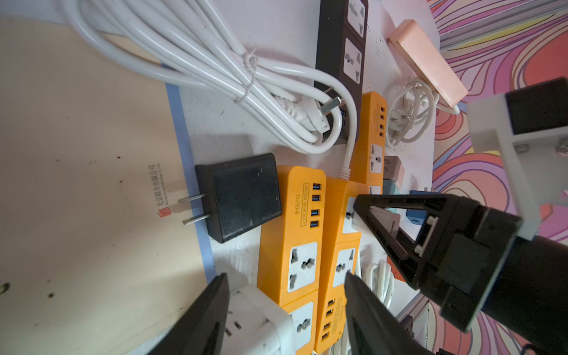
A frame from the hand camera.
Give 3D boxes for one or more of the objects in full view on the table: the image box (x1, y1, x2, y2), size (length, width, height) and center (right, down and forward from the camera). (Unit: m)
black power adapter: [184, 153, 282, 243], [0.059, 0.046, 0.025], [-0.036, 0.011, 0.141] m

